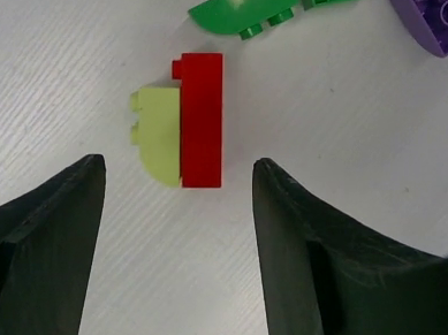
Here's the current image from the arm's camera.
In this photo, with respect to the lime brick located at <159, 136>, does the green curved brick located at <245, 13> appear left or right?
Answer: right
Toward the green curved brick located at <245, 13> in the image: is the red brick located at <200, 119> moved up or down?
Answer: up
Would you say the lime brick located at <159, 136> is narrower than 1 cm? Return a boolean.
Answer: false
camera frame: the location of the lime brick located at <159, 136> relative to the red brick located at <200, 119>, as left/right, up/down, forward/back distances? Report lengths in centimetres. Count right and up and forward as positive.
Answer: (-1.9, -0.8, +0.0)
